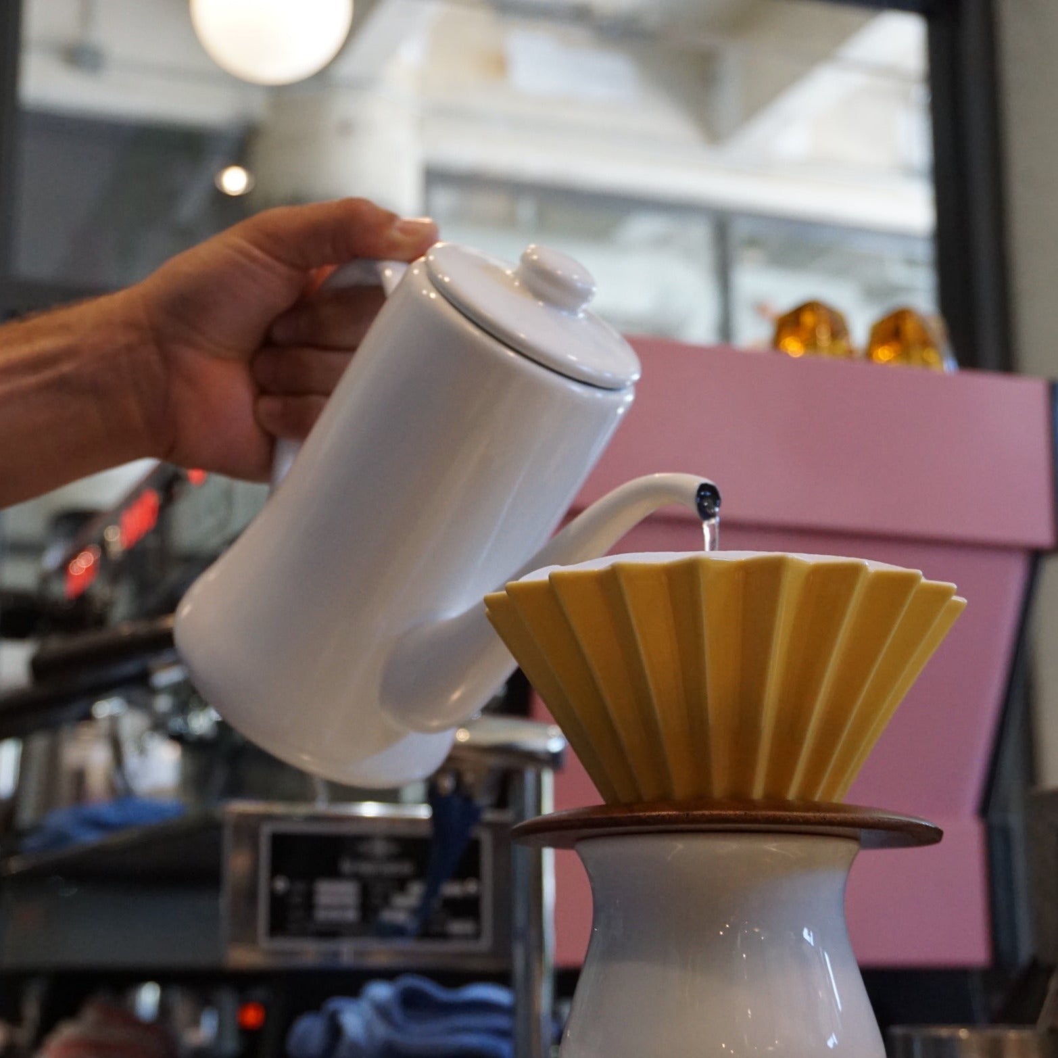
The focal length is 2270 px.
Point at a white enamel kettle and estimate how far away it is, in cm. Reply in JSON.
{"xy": [421, 518], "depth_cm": 74.8}
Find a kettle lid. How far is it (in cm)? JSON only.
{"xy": [537, 310], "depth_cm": 74.4}
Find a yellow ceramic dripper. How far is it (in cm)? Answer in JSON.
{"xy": [723, 666], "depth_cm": 60.5}
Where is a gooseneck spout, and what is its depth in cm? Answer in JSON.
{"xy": [471, 642], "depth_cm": 72.3}
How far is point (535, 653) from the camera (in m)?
0.63
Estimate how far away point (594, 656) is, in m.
0.61
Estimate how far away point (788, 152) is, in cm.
215.9
